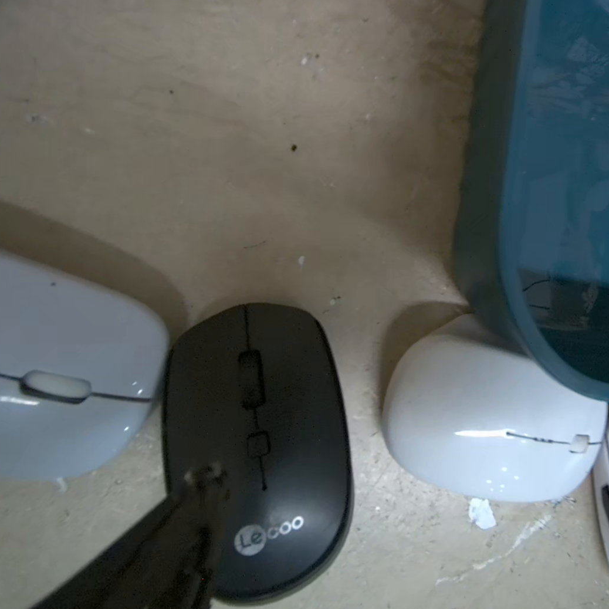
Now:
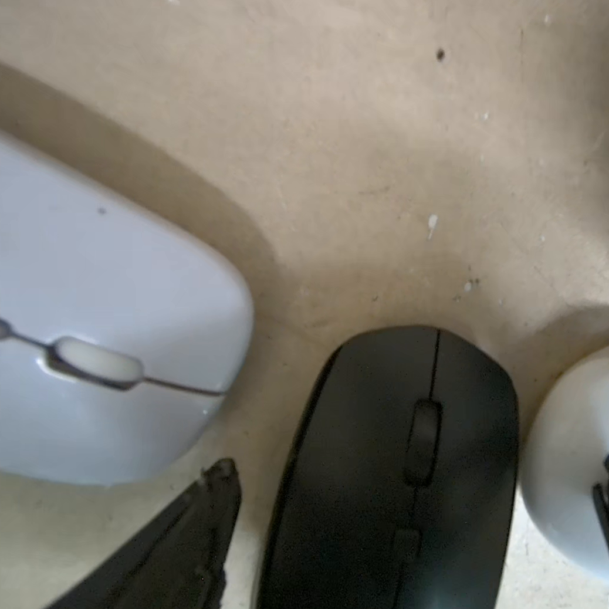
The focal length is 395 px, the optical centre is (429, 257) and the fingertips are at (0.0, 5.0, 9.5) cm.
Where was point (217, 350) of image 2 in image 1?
[142, 368]
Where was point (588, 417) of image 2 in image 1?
[420, 378]
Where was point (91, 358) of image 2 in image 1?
[52, 383]
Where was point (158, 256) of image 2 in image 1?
[95, 309]
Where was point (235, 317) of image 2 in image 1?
[154, 343]
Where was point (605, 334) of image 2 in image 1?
[435, 321]
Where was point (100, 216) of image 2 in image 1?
[49, 287]
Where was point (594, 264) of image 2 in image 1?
[422, 275]
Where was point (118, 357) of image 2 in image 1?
[71, 380]
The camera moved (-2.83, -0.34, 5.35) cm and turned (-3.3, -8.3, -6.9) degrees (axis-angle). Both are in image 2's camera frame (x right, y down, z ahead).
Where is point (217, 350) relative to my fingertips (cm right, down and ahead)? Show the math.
Match in image 1: (142, 368)
Lens distortion: small, but non-square pixels can throw off triangulation
Depth ≈ 8.8 cm
Right of the camera ≈ -4.7 cm
Down from the camera ≈ 1.9 cm
Offset = (right, down, depth) − fingertips = (-4.7, 1.9, 8.8) − (0.0, 5.0, 9.5) = (-4.7, -3.1, -0.7) cm
Would the fingertips close on that exact spot? no
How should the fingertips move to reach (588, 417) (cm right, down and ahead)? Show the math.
Match in image 1: (420, 378)
Lens distortion: small
Corrected for the turn = (420, 378) rotated by (3.3, 8.3, 6.9) degrees = (464, 356)
Disparity in x = 464 − 588 = -124 px
Pixels from centre = 464 − 429 = 35 px
Depth = (focal length × move right − pixels from centre × move ahead) / disparity = (395 × (-2.83) − 35 × 5.35) / (-124) = (-1117.85 − 187.25) / (-124) = -1305.1 / (-124) = 10.5 cm
Right of the camera ≈ 4.3 cm
Down from the camera ≈ 4.0 cm
Offset = (right, down, depth) − fingertips = (4.3, 4.0, 10.5) − (0.0, 5.0, 9.5) = (4.3, -1.0, 1.0) cm
Would the fingertips close on that exact spot? maybe
